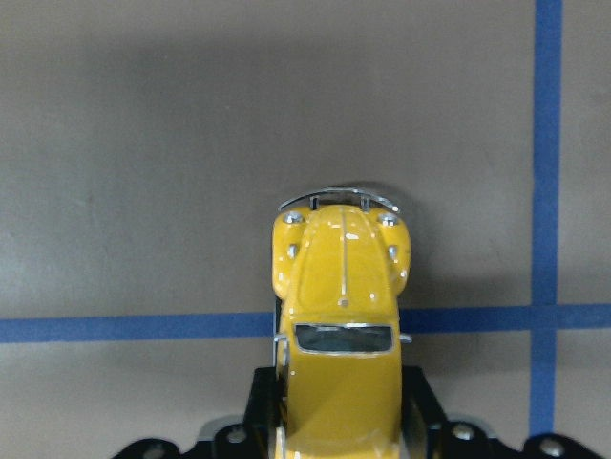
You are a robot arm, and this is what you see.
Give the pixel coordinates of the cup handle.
I can't see the cup handle here.
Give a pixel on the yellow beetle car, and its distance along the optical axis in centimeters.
(342, 325), 14 cm
